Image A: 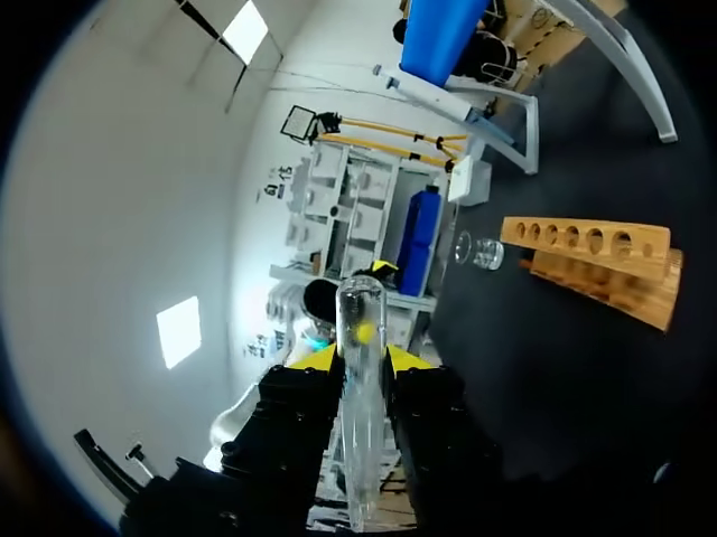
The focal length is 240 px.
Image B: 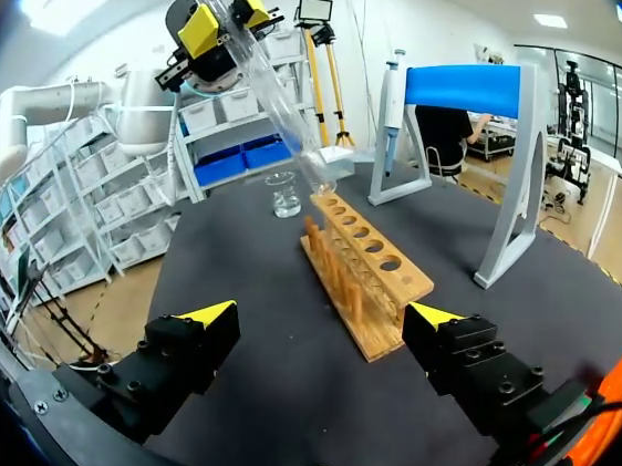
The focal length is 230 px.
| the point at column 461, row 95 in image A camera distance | 204 centimeters |
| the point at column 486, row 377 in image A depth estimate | 35 centimeters |
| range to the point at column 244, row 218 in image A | 245 centimeters |
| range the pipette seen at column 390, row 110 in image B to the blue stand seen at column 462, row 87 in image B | 14 centimeters |
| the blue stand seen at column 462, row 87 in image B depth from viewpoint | 22 centimeters |
